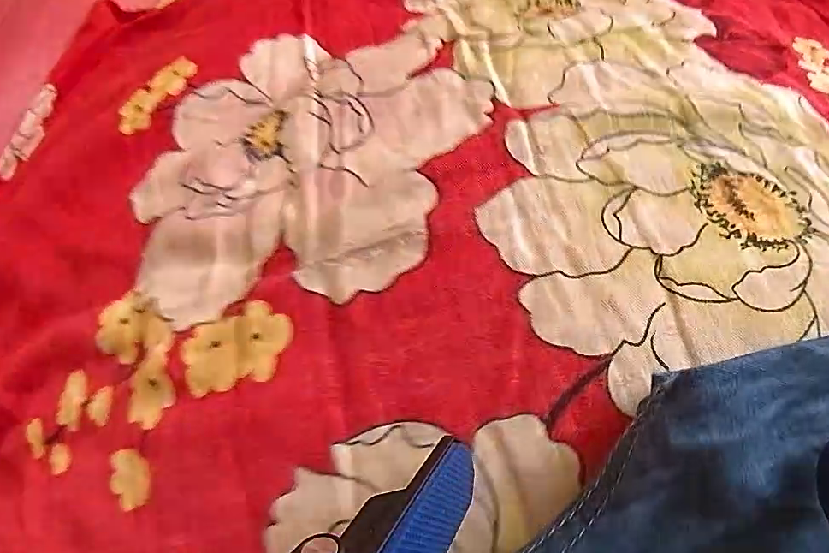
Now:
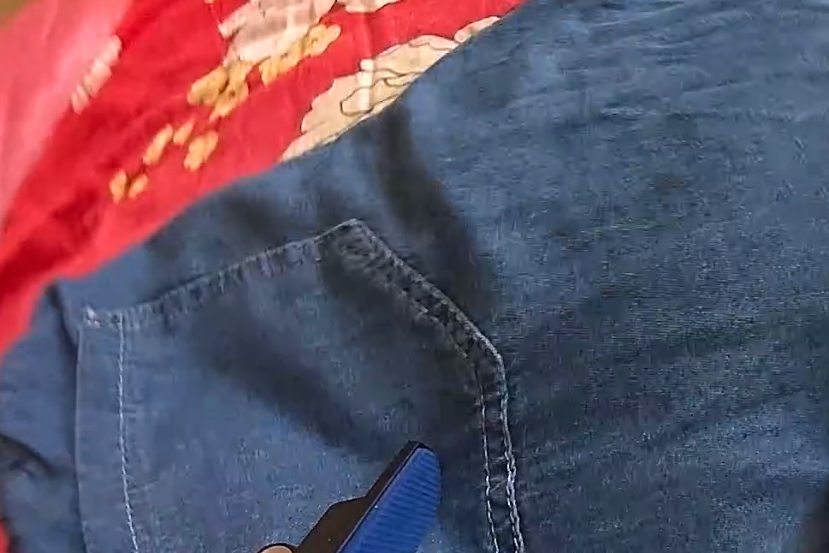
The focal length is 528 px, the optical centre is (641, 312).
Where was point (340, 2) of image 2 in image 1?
[288, 244]
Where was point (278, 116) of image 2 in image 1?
[229, 503]
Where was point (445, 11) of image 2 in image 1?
[453, 365]
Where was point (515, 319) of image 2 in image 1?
out of view
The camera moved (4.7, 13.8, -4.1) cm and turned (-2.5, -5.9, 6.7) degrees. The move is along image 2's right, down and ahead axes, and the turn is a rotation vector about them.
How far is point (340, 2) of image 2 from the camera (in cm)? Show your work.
Match in image 1: (288, 244)
Lens distortion: too large to triangulate
Estimated depth ≈ 19.8 cm
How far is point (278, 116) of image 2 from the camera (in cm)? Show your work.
Match in image 1: (229, 503)
Lens distortion: too large to triangulate
Estimated depth ≈ 16.2 cm
